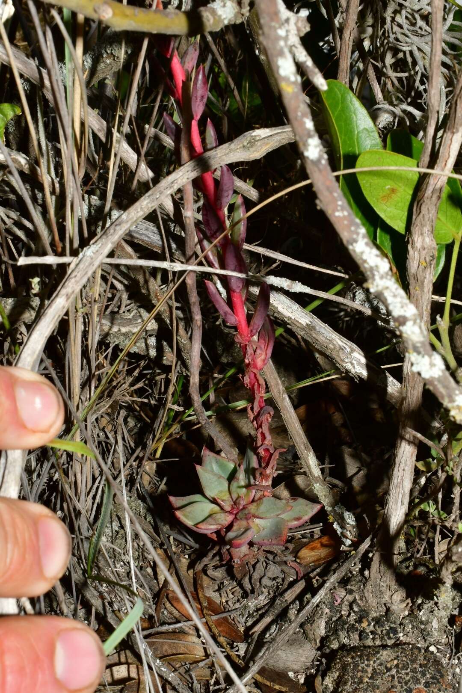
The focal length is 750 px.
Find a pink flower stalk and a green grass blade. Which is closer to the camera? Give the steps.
Pink flower stalk: at (226, 257), depth ≈ 16.3 cm
Green grass blade: at (99, 528), depth ≈ 18.7 cm
Comparison: 16.3 < 18.7
Closer: pink flower stalk
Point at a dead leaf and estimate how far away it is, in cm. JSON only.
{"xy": [214, 610], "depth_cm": 20.2}
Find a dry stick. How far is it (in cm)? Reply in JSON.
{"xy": [305, 449], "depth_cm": 19.9}
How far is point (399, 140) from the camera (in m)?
0.167
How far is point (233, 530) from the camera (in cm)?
18.5
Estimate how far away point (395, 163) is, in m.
0.154
